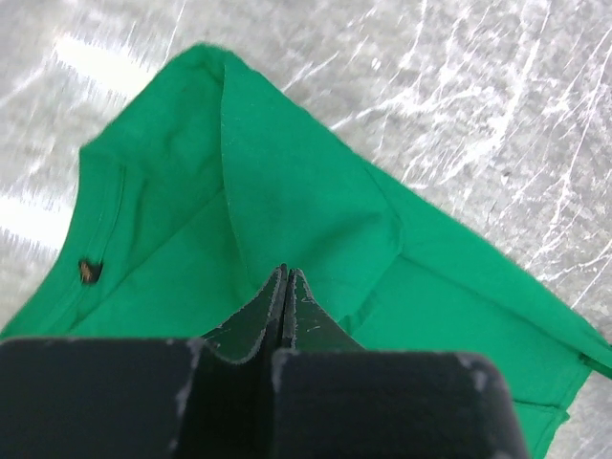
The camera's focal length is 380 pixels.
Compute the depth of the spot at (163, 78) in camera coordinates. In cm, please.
Roughly 24.1 cm.
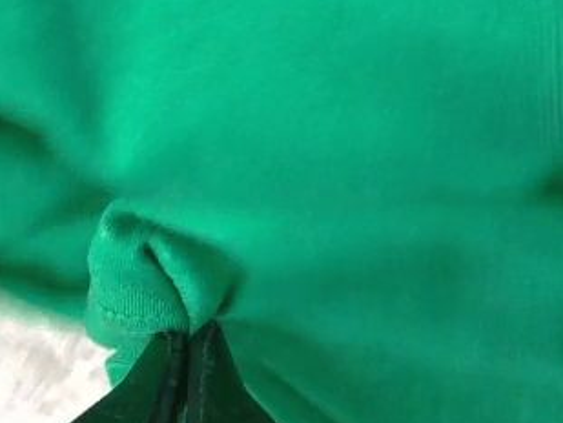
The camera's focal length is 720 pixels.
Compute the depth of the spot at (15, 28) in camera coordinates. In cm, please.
Roughly 13.3 cm.
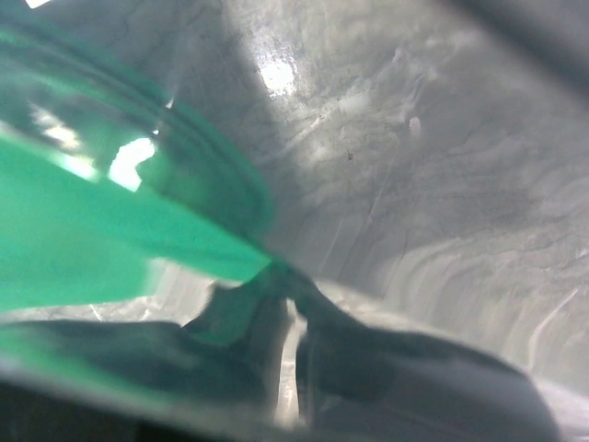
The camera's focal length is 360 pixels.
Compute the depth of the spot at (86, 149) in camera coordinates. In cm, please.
Roughly 12.5 cm.
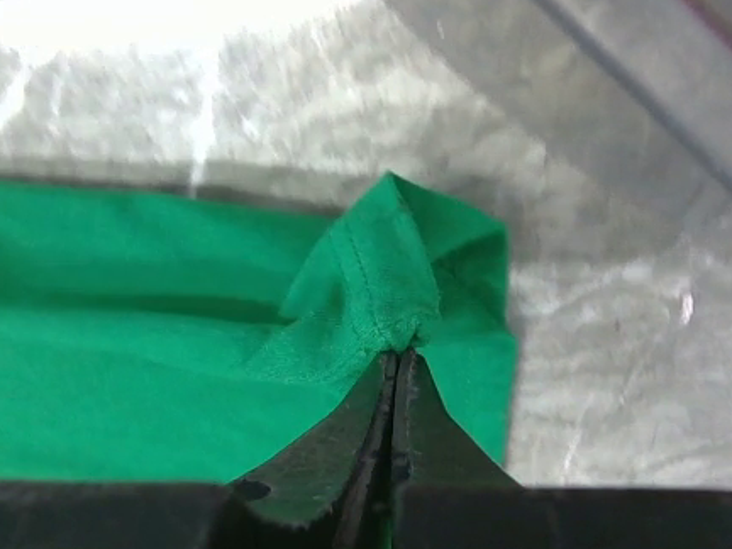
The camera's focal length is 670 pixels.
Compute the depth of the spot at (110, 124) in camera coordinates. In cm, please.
Roughly 20.8 cm.
